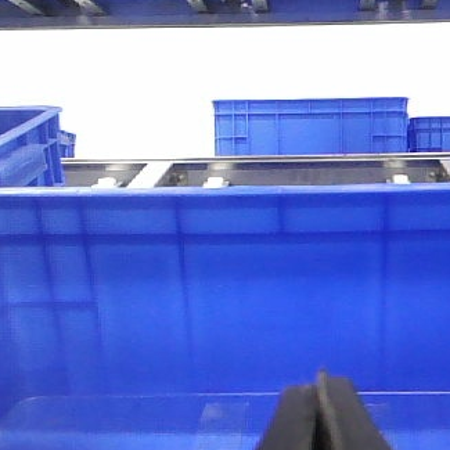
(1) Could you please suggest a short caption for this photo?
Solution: Blue plastic crates by a rack
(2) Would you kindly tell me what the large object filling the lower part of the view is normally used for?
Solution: It is normally used for storing and carrying goods.
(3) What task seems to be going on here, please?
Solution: The gripper seems to be reaching into a container, perhaps to pick something up or put something down, though no item is visible in its grasp.
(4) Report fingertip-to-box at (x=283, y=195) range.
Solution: 342 millimetres
